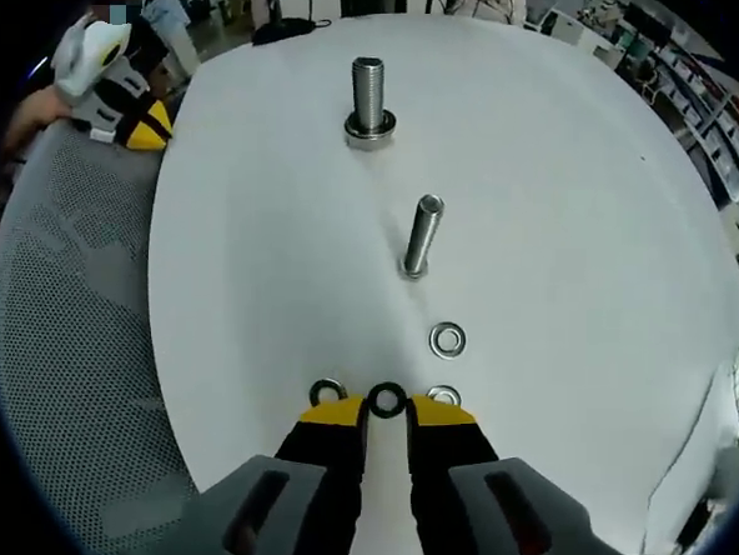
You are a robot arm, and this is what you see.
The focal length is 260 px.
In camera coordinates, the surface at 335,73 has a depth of 227 millimetres.
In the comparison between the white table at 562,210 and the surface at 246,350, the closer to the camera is the surface at 246,350.
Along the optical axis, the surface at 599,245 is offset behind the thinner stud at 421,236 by 45 millimetres.
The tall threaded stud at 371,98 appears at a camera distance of 138 millimetres.
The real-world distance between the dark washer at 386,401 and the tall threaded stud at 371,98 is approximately 176 millimetres.
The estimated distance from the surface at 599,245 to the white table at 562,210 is 45 millimetres.
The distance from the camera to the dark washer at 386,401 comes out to 122 millimetres.
